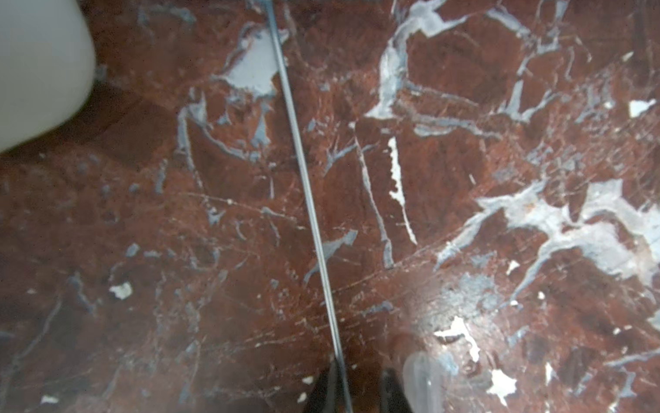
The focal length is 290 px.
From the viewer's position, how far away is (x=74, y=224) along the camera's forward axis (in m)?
0.097

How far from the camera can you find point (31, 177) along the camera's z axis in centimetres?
9.6

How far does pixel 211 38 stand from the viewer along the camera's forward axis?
92 mm

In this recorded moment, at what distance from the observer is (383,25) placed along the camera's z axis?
0.088 meters

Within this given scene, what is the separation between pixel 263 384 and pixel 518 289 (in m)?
0.089

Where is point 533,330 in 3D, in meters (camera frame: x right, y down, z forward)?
(0.068, 0.039, 0.091)

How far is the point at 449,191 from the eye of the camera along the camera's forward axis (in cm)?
9.0

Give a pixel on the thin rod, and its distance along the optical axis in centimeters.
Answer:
(302, 171), 9.2 centimeters

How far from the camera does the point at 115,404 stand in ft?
0.329

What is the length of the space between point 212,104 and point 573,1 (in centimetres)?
11.3

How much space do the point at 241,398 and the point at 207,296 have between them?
0.112 ft

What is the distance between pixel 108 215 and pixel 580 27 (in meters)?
0.154

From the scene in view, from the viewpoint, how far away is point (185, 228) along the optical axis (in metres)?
0.095

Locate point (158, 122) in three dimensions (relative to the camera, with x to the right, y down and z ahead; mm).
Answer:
(-50, -23, 94)

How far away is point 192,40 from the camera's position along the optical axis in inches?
3.62
